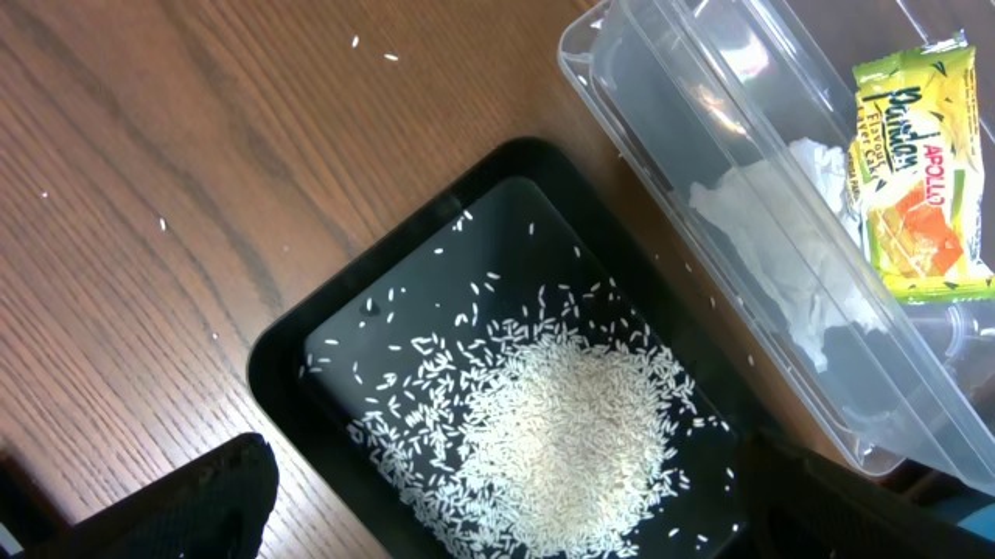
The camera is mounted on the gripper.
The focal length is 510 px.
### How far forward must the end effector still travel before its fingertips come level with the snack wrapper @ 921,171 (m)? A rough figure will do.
0.18 metres

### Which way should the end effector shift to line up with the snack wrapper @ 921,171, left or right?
right

